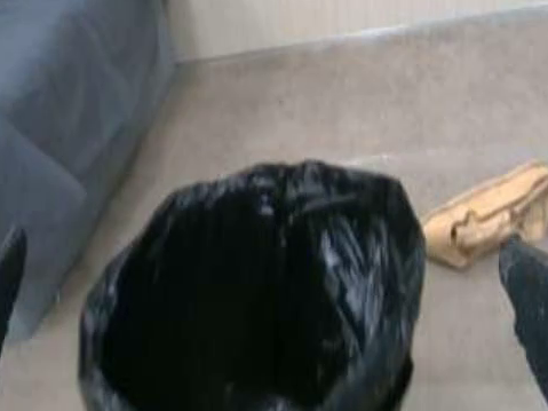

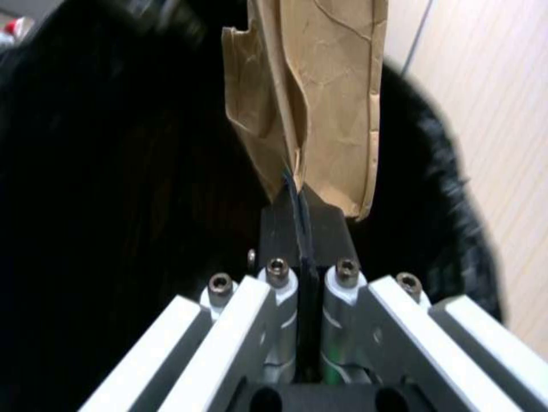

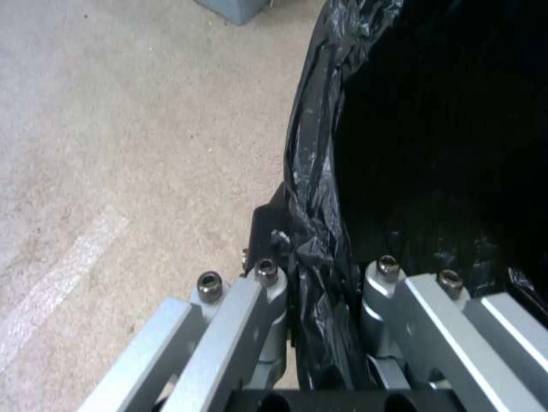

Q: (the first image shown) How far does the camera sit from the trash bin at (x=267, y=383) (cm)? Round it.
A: The distance from the camera to the trash bin at (x=267, y=383) is 58 cm.
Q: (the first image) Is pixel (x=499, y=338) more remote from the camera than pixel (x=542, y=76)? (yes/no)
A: No.
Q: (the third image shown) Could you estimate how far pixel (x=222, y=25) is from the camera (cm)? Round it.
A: The camera's distance to pixel (x=222, y=25) comes out to 42 cm.
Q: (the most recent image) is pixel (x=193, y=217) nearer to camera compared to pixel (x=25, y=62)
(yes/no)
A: Yes.
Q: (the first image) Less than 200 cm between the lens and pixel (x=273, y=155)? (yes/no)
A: Yes.
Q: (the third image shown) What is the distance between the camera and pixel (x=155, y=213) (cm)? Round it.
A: The picture puts pixel (x=155, y=213) at a depth of 32 cm.
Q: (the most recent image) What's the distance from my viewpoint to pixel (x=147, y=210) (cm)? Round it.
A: Pixel (x=147, y=210) lies at roughly 33 cm from the camera.
